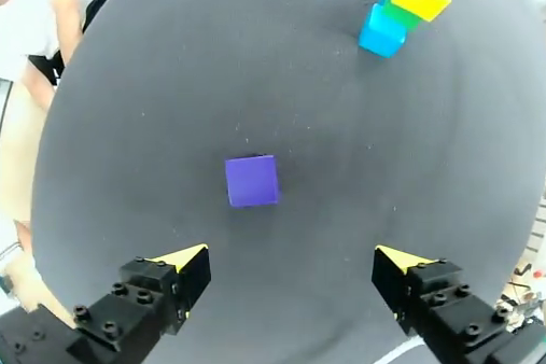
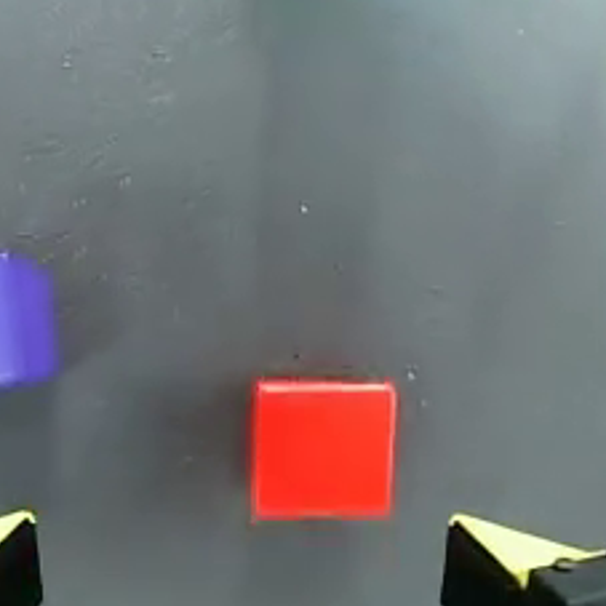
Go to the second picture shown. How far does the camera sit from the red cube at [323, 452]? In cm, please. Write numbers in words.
Twelve centimetres.
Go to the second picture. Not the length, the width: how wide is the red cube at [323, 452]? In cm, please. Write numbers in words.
Three centimetres.
